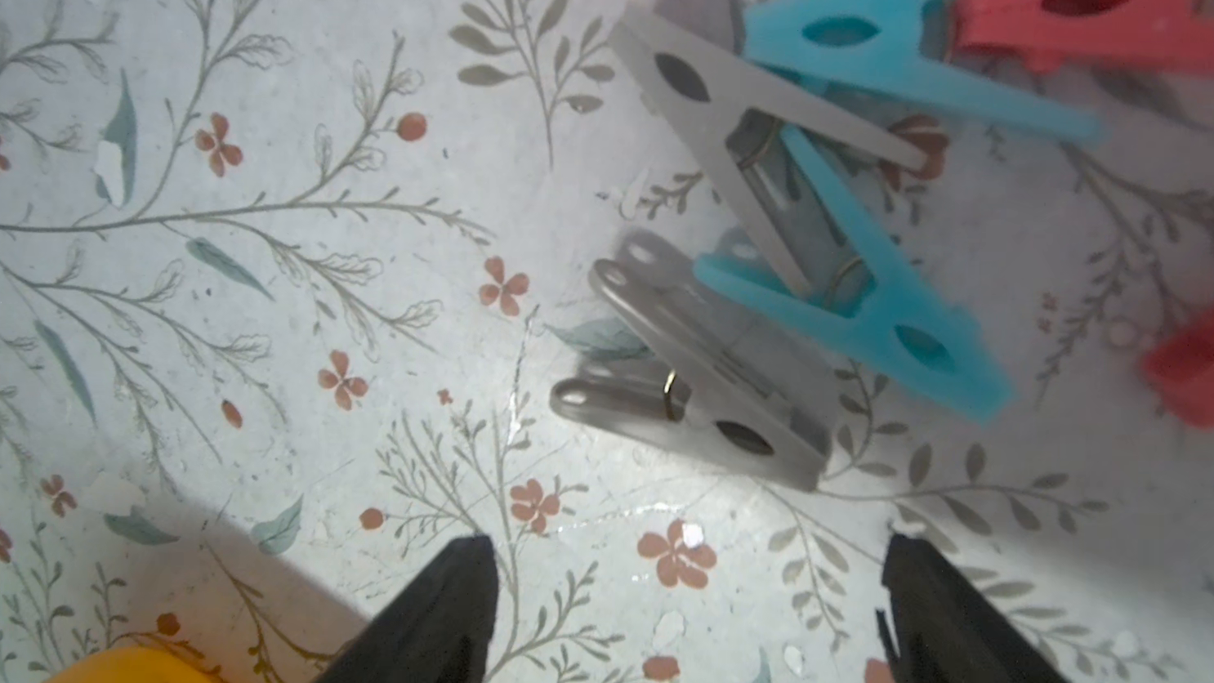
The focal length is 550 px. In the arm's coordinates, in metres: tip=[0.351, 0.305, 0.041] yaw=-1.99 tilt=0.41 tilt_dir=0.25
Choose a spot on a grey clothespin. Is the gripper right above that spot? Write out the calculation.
Grey clothespin: pixel (698, 409)
Going straight down, the gripper lands at: (719, 496)
Gap right in the picture ≈ -0.002 m
Gap up in the picture ≈ 0.023 m
Picture right, in the arm's axes = (cos(yaw), sin(yaw)) = (cos(-1.99), sin(-1.99)) = (-0.407, -0.913)
Picture up, in the arm's axes = (-sin(yaw), cos(yaw)) = (0.913, -0.407)
Move = gap right × picture right + gap up × picture up = -0.002 × (-0.407, -0.913) + 0.023 × (0.913, -0.407) = (0.022, -0.008) m
Goal = tip + move = (0.351, 0.305) + (0.022, -0.008) = (0.373, 0.297) m
Distance to move = √(0.022² + (-0.008)²) = 0.023 m
Lined up (within 0.02 m)? 0.023 ≥ 0.02, so no
